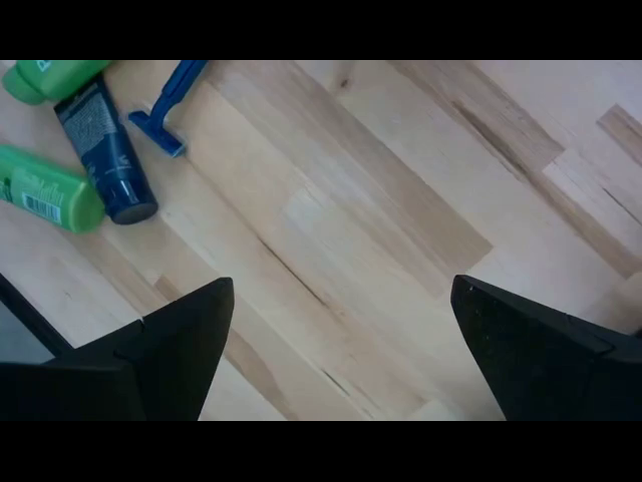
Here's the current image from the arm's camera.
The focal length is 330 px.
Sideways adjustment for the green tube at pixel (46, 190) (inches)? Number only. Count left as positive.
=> 7
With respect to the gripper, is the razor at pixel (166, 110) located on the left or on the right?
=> left
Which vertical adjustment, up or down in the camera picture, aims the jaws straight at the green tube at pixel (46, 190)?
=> up
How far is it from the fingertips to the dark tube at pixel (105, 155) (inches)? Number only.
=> 7
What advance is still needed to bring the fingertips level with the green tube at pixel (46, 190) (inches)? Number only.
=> 4
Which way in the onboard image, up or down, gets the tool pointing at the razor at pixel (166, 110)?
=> up
